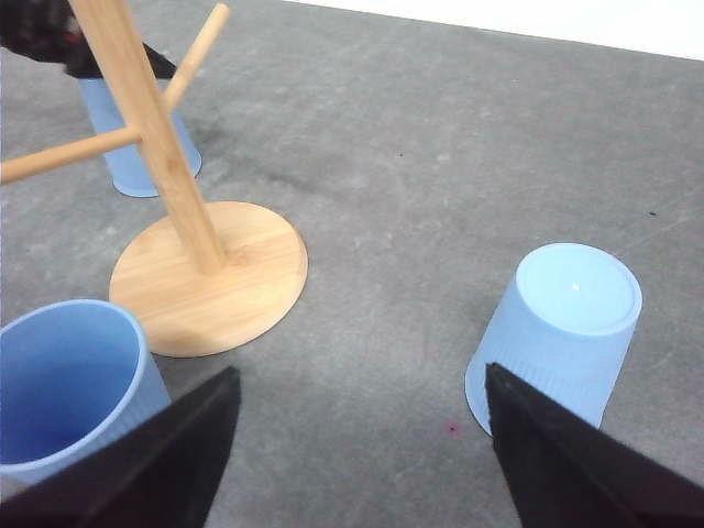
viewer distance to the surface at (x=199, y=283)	378 millimeters
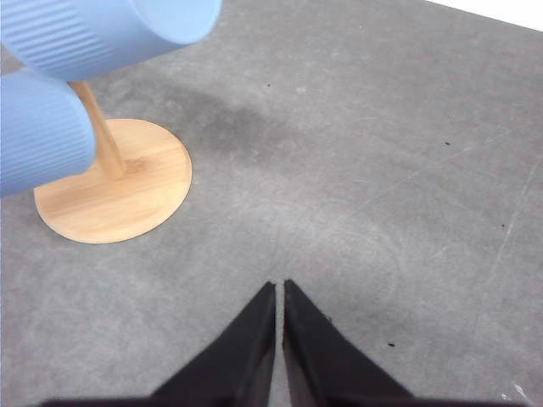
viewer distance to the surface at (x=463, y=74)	522 millimeters
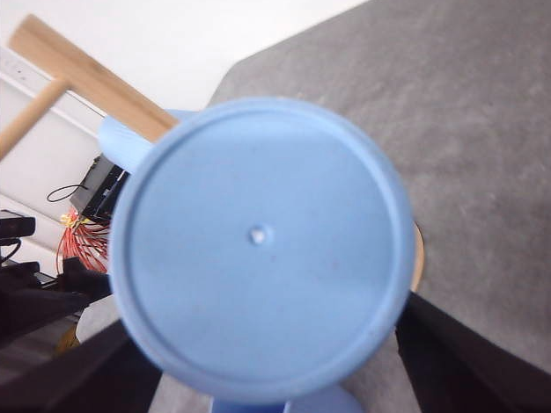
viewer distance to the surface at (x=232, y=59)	1103 millimeters
